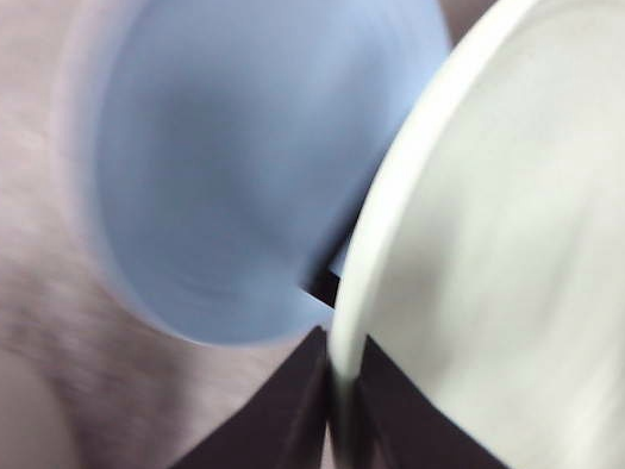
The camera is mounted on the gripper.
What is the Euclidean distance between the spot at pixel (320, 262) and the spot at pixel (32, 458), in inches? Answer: Approx. 9.0 inches.
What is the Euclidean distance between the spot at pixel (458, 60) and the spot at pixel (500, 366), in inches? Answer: Approx. 4.0 inches.
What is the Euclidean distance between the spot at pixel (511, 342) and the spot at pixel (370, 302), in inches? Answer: Approx. 3.2 inches.
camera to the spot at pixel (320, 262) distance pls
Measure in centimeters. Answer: Approx. 27.0 centimeters.
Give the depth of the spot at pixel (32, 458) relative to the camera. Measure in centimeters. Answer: Approx. 34.5 centimeters.
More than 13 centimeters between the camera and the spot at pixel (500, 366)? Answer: Yep.
